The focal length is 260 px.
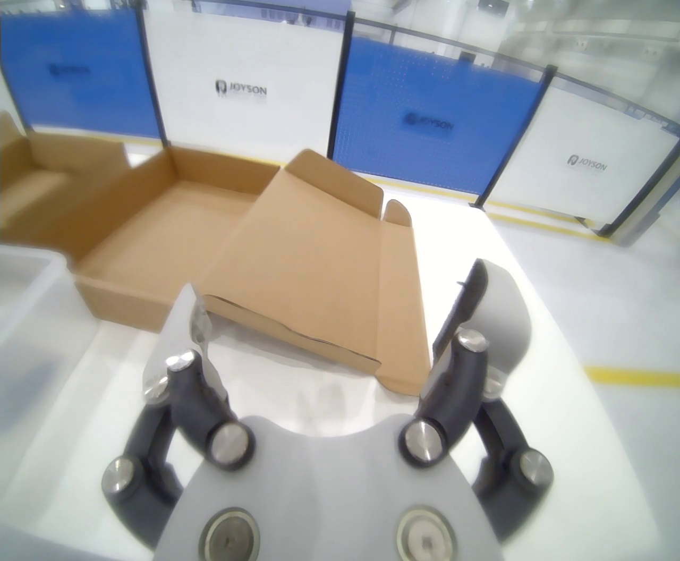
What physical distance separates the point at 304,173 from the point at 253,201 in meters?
0.111

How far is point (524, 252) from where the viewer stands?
2059mm

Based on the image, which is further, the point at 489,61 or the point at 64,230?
the point at 489,61

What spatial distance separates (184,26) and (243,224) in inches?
94.23

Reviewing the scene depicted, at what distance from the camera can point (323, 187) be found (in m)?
0.464

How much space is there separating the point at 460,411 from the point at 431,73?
7.828ft

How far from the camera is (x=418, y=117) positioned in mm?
1991

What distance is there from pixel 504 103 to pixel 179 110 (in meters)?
2.664

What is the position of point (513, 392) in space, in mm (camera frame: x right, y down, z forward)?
(213, 139, 289)

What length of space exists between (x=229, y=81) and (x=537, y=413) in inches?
100.68

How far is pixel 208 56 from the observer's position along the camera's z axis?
1.817 m

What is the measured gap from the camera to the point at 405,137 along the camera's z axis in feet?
6.929

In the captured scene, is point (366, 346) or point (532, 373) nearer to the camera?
point (366, 346)

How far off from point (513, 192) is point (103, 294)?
9.973 feet

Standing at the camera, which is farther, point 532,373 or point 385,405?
point 532,373

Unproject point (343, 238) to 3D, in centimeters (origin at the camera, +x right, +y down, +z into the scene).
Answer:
(1.7, -5.3, 39.4)

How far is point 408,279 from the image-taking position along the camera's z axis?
0.388m

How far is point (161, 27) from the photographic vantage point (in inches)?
67.34

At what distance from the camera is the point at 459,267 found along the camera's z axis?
43.8 centimetres

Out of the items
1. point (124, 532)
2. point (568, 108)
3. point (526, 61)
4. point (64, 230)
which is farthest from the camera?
point (568, 108)

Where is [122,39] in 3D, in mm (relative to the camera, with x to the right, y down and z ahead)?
(-1585, -1778, 1754)

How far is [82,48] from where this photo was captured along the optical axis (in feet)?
5.824

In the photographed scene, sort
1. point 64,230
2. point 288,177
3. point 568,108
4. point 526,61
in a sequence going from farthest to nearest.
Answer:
1. point 568,108
2. point 526,61
3. point 288,177
4. point 64,230
